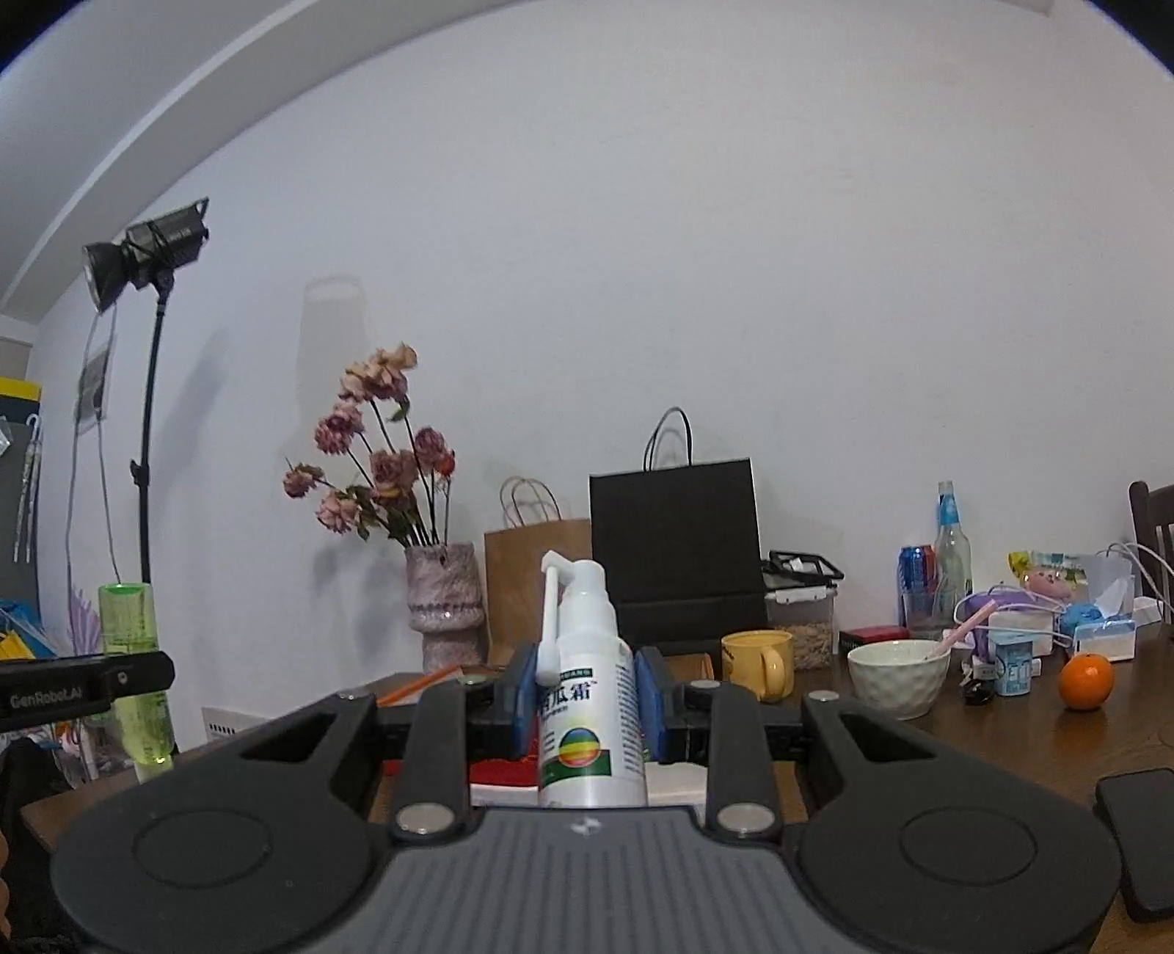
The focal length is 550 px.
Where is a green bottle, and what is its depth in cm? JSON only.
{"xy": [124, 604], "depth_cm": 18.5}
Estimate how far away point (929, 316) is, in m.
0.799
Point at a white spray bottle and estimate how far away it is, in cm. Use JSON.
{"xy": [588, 717], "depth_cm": 11.7}
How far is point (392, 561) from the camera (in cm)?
105.5
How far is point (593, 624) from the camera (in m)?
0.142
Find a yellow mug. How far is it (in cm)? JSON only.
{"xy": [760, 657], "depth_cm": 63.4}
